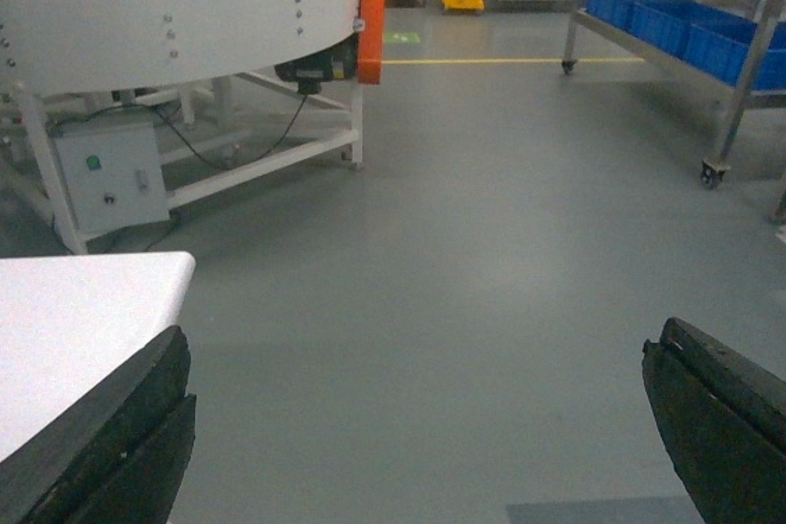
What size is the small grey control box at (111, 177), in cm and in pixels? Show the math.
True size ≈ 33.1 cm
Edges: (99, 116), (121, 227)
Size in the image = √((121 - 99)² + (227 - 116)²) = 113 px
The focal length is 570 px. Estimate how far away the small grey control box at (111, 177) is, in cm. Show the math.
Distance = focal length · true size / size in the image = 570 · 33.1 / 113 = 167.0 cm
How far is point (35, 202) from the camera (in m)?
1.797
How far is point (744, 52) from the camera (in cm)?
212.4
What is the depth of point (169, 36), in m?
1.426
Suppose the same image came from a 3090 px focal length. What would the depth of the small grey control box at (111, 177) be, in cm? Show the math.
Distance = focal length · true size / size in the image = 3090 · 33.1 / 113 = 905.1 cm
